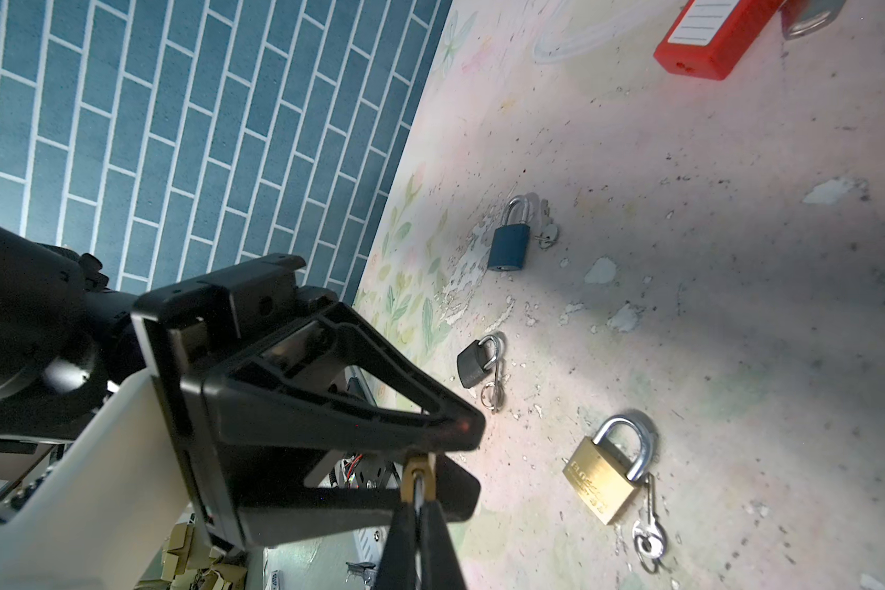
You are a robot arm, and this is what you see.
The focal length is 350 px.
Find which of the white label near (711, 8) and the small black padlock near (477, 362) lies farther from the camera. The small black padlock
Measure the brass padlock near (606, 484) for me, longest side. About 5.3 cm
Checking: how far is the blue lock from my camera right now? About 30.1 cm
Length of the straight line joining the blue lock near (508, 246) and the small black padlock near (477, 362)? About 9.6 cm
